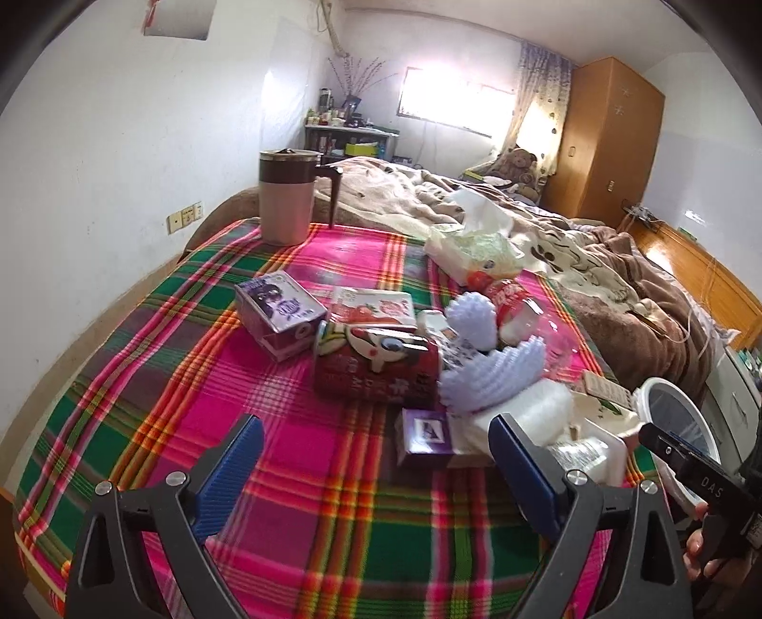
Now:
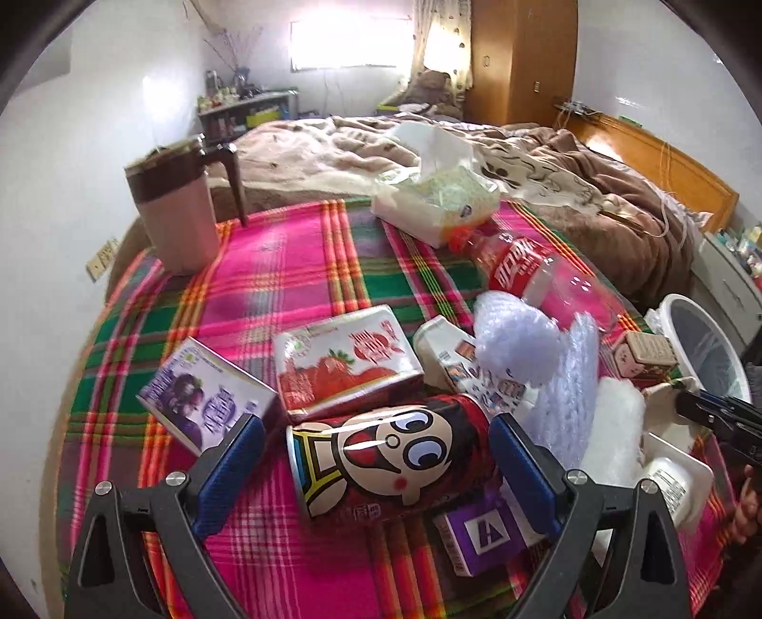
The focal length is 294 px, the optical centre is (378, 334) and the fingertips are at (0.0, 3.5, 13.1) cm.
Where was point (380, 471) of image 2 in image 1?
[365, 342]
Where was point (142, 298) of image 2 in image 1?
[238, 247]
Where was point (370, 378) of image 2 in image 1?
[384, 321]
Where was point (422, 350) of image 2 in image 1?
[419, 322]
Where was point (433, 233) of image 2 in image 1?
[460, 273]
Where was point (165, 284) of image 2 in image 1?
[259, 245]
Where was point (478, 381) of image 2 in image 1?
[448, 349]
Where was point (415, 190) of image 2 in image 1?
[456, 240]
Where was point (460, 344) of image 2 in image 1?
[445, 329]
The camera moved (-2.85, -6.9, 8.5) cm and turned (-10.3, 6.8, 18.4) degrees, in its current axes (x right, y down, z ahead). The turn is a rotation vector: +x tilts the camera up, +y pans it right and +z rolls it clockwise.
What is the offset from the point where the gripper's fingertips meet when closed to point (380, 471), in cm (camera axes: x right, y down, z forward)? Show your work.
Same point in image 1: (365, 342)
Lens distortion: small
Corrected for the turn = (365, 342) rotated by (10.3, -6.8, -18.4) degrees = (325, 299)
Parallax in y = 299 − 471 = -172 px
Pixels from centre = 299 − 334 = -35 px
Depth = (focal length × move down − pixels from centre × move ahead) / parallax = (294 × (-6.9) − (-35) × 8.5) / (-172) = (-2028.6 − (-297.5)) / (-172) = -1731.1 / (-172) = 10.1 cm
Right of the camera ≈ 0.1 cm
Down from the camera ≈ 5.1 cm
Offset = (right, down, depth) − fingertips = (0.1, 5.1, 10.1) − (0.0, 3.5, 13.1) = (0.1, 1.6, -3.0) cm
Between the fingers? maybe
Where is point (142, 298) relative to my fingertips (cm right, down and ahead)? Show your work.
Same point in image 1: (238, 247)
Lens distortion: large, but it has little effect on this depth
Corrected for the turn = (238, 247) rotated by (10.3, -6.8, -18.4) degrees = (150, 241)
Parallax in y = 241 − 298 = -57 px
Pixels from centre = 241 − 334 = -93 px
Depth = (focal length × move down − pixels from centre × move ahead) / parallax = (294 × (-6.9) − (-93) × 8.5) / (-57) = (-2028.6 − (-790.5)) / (-57) = -1238.1 / (-57) = 21.7 cm
Right of the camera ≈ -23.1 cm
Down from the camera ≈ -3.6 cm
Offset = (right, down, depth) − fingertips = (-23.1, -3.6, 21.7) − (0.0, 3.5, 13.1) = (-23.1, -7.1, 8.6) cm
Between the fingers? no
